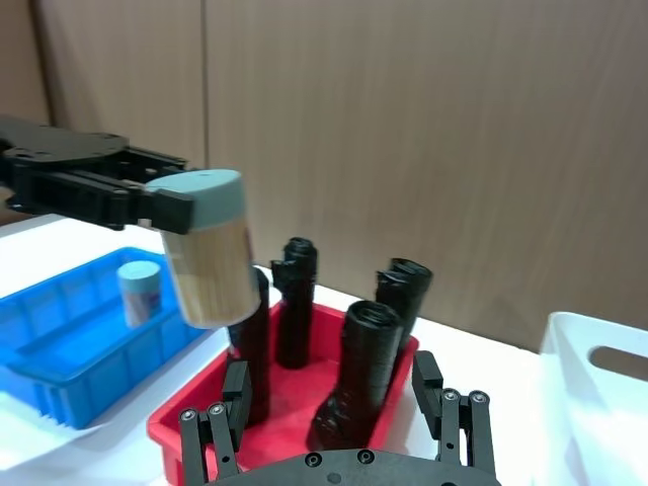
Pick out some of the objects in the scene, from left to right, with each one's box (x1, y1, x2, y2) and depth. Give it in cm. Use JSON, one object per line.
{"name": "blue plastic basket", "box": [0, 248, 205, 428], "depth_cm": 47.7}
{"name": "red plastic basket", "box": [147, 305, 418, 486], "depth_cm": 44.9}
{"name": "black plastic roll", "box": [228, 268, 270, 425], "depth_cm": 36.0}
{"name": "black plastic roll", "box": [271, 237, 318, 370], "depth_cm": 43.6}
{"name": "black plastic roll", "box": [308, 301, 402, 451], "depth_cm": 30.5}
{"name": "black plastic roll", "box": [376, 258, 433, 351], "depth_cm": 39.6}
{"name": "white plastic basket", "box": [536, 312, 648, 486], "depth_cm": 44.7}

